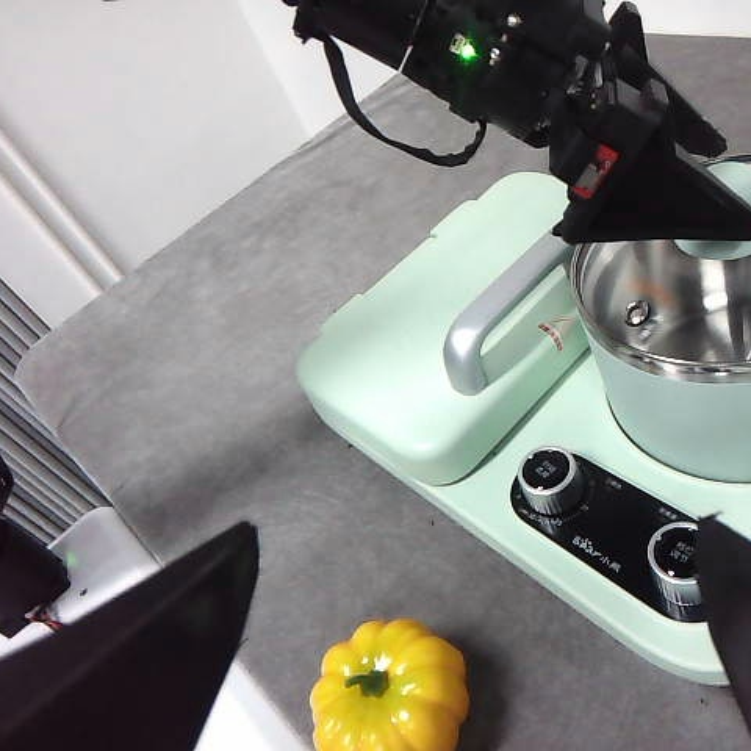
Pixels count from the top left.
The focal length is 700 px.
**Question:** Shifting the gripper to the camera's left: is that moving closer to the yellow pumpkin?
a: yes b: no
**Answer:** a: yes

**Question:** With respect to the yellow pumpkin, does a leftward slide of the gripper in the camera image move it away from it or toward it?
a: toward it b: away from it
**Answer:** a: toward it

